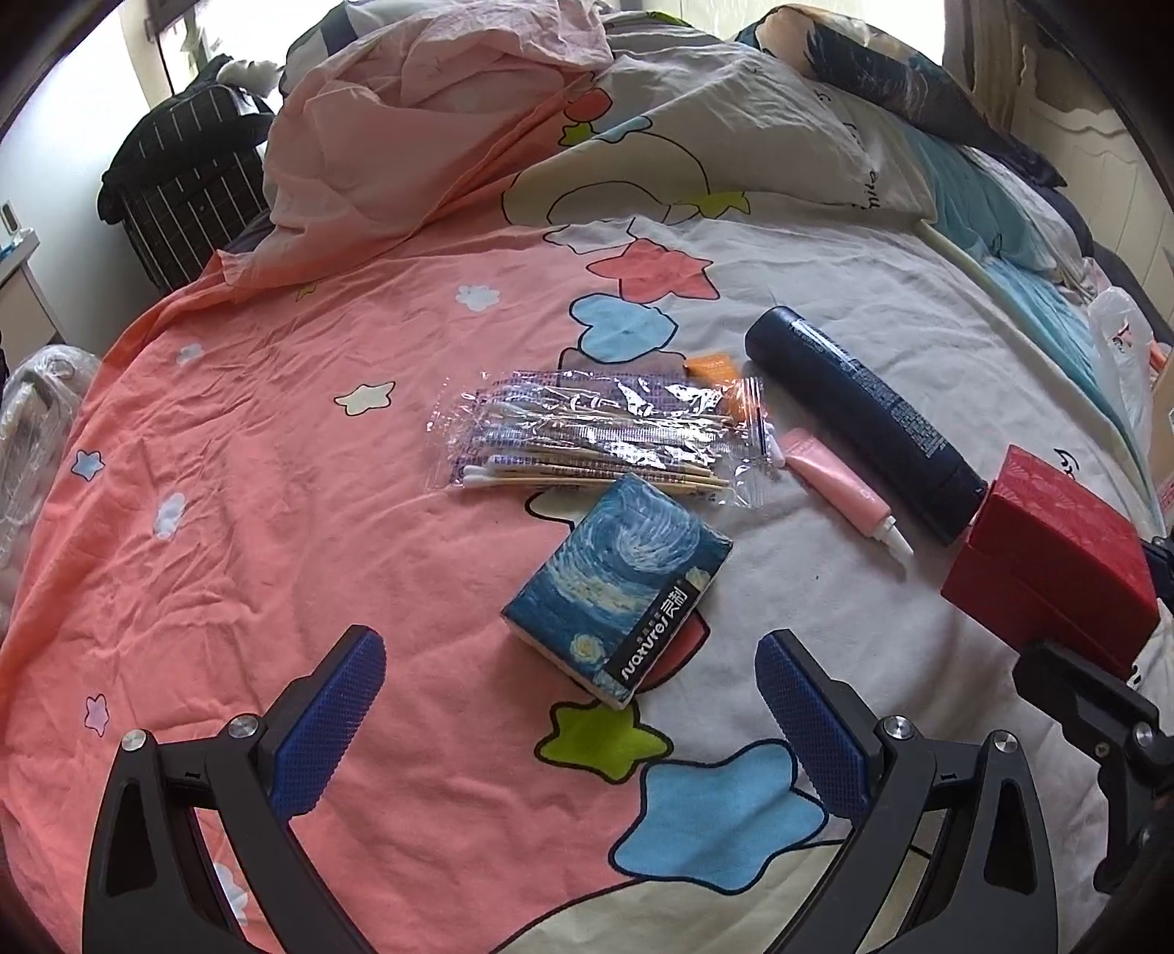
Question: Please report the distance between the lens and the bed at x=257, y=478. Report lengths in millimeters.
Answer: About 195 mm from the camera.

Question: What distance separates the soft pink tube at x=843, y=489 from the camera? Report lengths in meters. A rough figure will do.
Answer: Approximately 0.16 m.

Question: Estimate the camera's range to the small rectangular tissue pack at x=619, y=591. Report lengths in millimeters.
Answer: That's 129 mm.

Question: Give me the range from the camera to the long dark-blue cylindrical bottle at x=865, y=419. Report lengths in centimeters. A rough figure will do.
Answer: It's roughly 16 cm from the lens.

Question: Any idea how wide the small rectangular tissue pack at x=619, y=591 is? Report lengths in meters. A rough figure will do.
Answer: It's about 0.04 m across.

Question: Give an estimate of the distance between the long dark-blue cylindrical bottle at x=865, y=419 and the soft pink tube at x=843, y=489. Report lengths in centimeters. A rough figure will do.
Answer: Around 3 cm, point to point.

